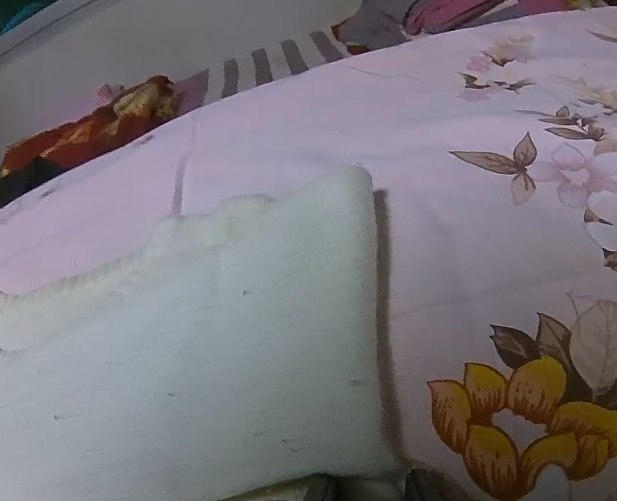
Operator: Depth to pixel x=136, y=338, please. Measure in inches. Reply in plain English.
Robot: Roughly 9.2 inches.
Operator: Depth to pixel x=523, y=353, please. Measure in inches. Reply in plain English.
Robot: Roughly 6.7 inches.
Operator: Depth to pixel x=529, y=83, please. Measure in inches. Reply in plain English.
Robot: Roughly 13.1 inches.
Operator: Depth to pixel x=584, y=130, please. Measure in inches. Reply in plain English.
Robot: Roughly 10.6 inches.
